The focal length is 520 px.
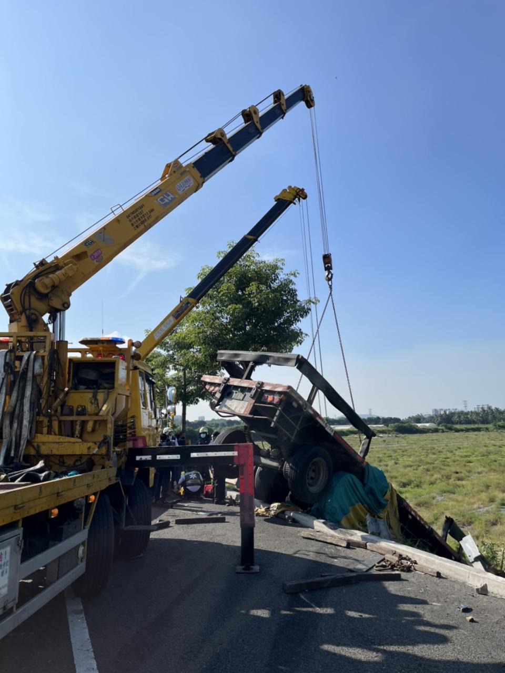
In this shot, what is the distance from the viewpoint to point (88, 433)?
621 centimetres

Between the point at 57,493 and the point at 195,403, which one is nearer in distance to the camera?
the point at 57,493

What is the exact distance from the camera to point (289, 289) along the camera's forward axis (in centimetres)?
1719

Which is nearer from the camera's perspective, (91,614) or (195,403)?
(91,614)

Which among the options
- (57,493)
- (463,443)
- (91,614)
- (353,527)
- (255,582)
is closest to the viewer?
(57,493)

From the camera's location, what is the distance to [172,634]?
468 centimetres

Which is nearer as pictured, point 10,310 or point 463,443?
point 10,310

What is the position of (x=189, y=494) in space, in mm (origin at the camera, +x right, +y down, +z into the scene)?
(-1602, 4001, 13133)

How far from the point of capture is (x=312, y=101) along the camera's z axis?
1644cm

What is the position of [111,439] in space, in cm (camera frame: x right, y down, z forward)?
(-166, 123, 615)

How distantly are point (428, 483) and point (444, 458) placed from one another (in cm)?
1352

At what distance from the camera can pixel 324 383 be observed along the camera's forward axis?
10.5 m

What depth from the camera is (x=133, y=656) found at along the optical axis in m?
4.21

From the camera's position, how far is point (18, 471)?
519 cm

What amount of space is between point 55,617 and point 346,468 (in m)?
7.29

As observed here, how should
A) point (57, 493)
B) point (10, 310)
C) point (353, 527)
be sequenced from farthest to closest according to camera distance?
point (353, 527) > point (10, 310) > point (57, 493)

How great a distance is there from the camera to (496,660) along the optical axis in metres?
4.28

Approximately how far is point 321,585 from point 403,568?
5.11 ft

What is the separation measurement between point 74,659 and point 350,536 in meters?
5.60

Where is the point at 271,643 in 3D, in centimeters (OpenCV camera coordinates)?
(16, 268, 453)

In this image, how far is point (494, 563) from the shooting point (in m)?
9.49

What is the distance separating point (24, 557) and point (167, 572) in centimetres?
288

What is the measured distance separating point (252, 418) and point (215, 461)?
378 centimetres
